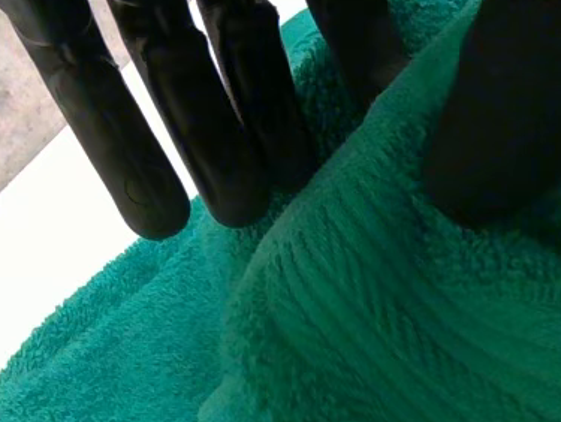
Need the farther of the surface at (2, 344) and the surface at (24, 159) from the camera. surface at (24, 159)
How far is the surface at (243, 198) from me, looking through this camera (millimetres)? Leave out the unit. 130
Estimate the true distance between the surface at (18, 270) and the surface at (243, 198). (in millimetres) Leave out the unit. 309
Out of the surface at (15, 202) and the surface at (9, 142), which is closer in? surface at (15, 202)
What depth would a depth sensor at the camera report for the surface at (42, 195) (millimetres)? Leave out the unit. 501
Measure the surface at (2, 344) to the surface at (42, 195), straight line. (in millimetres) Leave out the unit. 212
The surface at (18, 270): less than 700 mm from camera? yes
